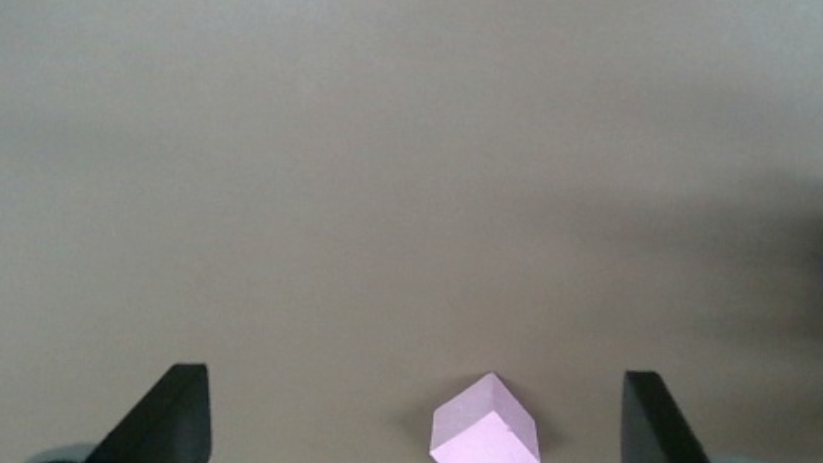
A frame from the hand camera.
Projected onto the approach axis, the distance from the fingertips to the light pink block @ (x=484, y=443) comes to 35.8 cm.
